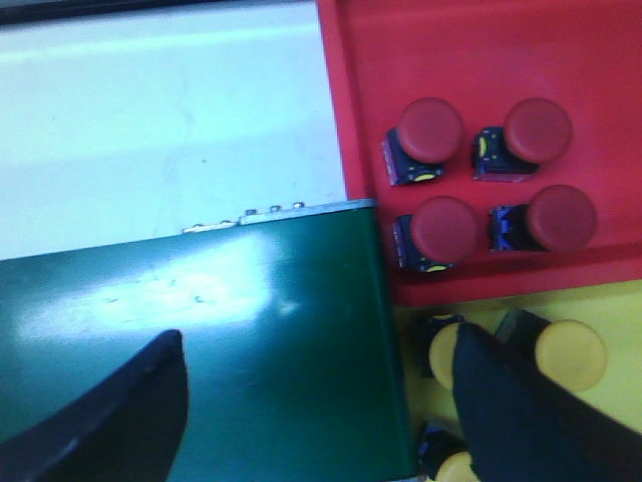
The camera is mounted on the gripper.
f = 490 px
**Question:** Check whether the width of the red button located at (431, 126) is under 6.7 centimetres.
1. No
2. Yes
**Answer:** 2.

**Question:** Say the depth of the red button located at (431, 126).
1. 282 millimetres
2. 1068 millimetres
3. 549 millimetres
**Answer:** 1.

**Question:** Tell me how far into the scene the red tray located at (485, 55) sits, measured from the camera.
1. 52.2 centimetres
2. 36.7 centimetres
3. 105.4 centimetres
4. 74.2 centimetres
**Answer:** 2.

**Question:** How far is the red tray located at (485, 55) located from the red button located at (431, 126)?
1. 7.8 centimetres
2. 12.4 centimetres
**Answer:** 2.

